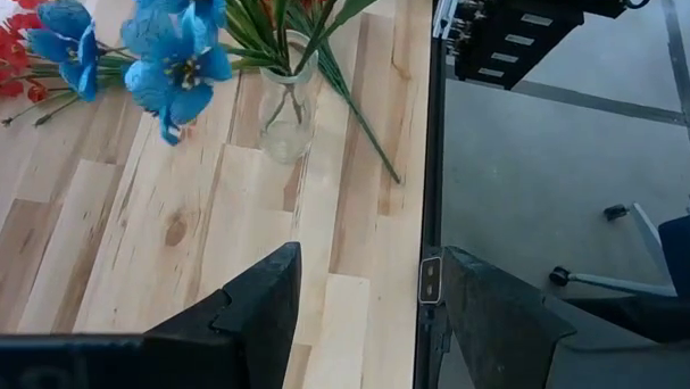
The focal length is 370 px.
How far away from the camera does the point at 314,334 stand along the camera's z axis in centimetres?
34.9

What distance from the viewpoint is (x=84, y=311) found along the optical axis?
0.325 m

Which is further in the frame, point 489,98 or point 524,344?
point 489,98

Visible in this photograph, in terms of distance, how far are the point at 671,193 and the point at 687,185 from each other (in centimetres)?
10.0

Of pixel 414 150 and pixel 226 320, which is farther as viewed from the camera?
pixel 414 150

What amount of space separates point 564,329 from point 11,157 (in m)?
0.471

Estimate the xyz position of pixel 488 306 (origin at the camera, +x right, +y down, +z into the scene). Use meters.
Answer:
(0.031, 0.024, 0.079)

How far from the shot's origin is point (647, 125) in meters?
1.623

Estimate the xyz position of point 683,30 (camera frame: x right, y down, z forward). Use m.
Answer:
(1.709, -0.828, 1.861)

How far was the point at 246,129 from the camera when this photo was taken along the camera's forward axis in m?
0.403

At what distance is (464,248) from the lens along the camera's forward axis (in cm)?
131.1

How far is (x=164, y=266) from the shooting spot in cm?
34.7

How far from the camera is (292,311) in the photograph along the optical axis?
0.096 metres

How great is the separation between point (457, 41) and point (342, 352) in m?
0.554

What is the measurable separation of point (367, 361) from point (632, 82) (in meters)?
1.993

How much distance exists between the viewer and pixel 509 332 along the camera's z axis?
71 mm

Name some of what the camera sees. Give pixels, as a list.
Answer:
- glass vase (287, 115)
